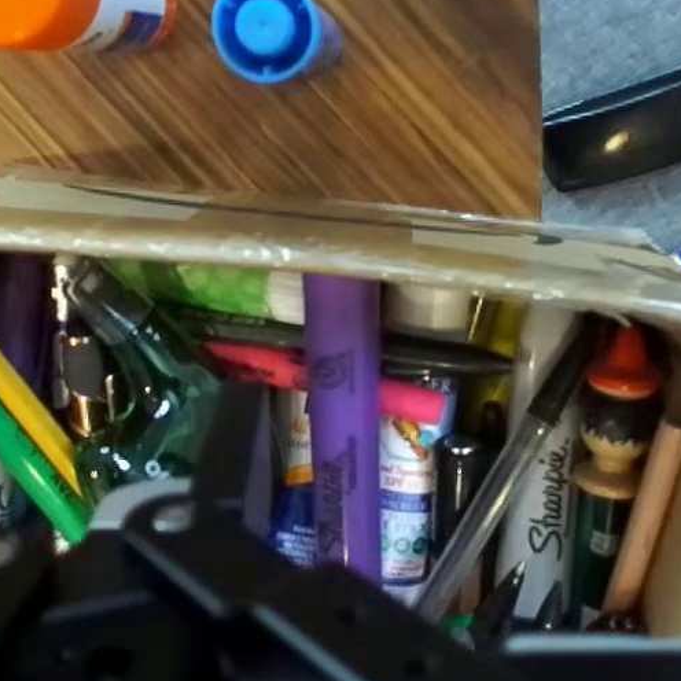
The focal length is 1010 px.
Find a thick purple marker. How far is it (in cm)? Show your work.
Position in the image: (341, 299)
Opposite edges: (310, 429), (378, 429)
Size in the image = 378 − 310 = 68 px
Physical size ≈ 1.6 cm
Distance = focal length × physical size ÷ size in the image = 1010 × 1.6 ÷ 68 = 23.8 cm
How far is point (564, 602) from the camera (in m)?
0.271
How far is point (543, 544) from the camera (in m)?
0.265
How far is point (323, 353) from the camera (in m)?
0.239
